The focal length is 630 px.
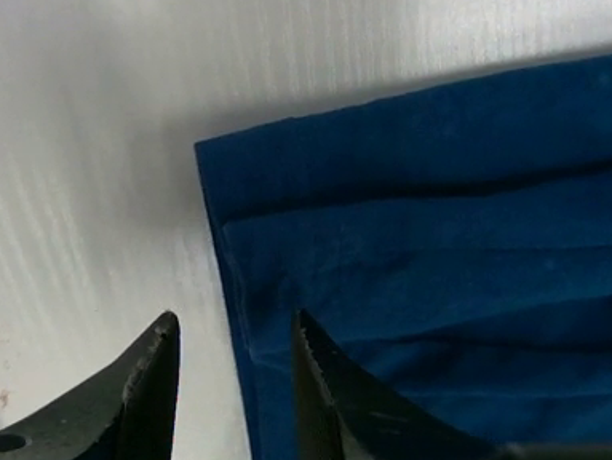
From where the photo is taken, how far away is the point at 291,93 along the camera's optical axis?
16.2 cm

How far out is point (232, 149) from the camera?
0.524 ft

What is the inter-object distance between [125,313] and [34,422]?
0.102 meters

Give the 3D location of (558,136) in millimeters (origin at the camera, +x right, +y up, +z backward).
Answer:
(63, 23, -166)

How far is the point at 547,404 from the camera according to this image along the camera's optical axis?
0.198 metres

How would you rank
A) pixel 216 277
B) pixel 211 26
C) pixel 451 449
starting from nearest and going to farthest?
pixel 451 449 < pixel 211 26 < pixel 216 277

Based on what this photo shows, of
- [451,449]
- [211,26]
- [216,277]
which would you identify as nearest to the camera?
[451,449]

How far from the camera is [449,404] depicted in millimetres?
194

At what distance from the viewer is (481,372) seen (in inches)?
7.35

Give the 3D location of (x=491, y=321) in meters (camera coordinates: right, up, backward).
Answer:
(0.053, -0.027, -0.185)

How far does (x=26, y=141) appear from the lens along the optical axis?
0.157 m

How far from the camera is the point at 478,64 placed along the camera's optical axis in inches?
6.51

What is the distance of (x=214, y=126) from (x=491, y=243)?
79 millimetres

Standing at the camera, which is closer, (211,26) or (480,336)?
(211,26)

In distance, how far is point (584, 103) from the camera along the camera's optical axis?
164 millimetres

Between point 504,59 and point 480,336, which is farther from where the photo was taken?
point 480,336

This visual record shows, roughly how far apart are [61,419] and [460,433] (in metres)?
0.053

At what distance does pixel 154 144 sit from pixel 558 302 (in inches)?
4.81

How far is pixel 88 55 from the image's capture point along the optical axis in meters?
0.151

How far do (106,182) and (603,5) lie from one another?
13.3 centimetres

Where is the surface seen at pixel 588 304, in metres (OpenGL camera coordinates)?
(0.081, -0.022, -0.189)

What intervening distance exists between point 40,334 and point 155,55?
0.090m

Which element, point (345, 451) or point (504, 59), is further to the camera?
point (504, 59)
